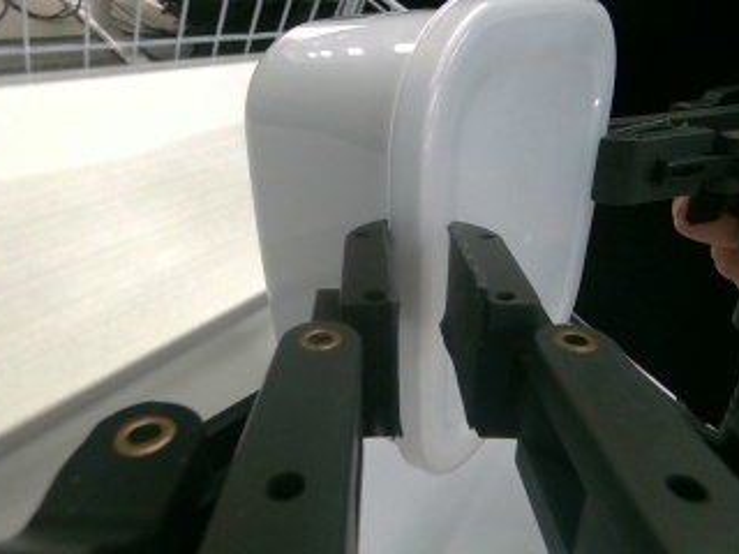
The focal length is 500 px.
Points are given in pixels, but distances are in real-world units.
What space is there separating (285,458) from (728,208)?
0.780ft

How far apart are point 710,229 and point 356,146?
0.599 feet

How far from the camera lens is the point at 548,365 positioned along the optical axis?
0.068 metres

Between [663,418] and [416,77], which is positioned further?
[416,77]

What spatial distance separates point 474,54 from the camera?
119mm

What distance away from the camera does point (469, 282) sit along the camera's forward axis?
0.300 ft

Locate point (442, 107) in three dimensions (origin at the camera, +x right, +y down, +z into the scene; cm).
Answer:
(1.6, -3.8, 11.0)

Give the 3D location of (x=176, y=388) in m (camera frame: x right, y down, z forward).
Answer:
(-0.138, 0.081, 0.365)

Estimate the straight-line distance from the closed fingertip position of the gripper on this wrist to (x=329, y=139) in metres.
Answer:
0.049

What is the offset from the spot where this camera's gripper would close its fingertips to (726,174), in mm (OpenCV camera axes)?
(117, -32, 63)

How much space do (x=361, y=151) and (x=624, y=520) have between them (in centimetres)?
10.3

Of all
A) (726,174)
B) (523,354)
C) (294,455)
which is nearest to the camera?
(294,455)

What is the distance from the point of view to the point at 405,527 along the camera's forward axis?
1.217 feet

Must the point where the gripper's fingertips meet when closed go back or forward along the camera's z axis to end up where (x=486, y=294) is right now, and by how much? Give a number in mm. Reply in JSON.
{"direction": "back", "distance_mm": 23}

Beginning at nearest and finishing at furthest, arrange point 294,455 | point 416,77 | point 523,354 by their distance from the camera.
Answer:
1. point 294,455
2. point 523,354
3. point 416,77

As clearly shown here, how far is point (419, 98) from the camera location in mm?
109

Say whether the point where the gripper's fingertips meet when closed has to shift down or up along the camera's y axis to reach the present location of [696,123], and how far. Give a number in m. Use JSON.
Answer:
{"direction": "up", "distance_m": 0.058}

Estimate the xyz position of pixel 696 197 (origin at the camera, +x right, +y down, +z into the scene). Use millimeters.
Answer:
(142, -35, 212)

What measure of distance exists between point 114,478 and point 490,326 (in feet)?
0.183

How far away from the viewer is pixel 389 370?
3.35 inches

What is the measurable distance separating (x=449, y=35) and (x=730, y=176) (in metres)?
0.126

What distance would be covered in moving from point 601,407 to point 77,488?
5.9 cm

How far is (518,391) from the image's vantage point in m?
0.084

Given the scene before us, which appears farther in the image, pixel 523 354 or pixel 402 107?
pixel 402 107

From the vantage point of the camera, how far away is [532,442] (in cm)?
7.9

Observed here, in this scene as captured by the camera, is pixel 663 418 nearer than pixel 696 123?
Yes

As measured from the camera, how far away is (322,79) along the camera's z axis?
13.8cm
